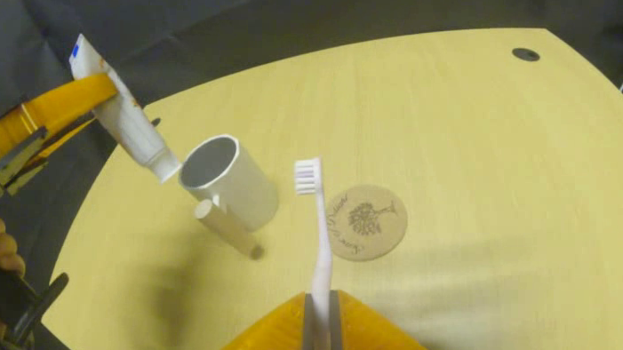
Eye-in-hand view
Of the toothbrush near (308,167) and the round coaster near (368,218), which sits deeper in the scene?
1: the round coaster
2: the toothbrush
1

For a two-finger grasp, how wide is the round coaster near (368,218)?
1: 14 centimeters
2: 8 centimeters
2

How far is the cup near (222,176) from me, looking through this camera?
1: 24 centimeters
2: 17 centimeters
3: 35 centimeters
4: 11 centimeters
1

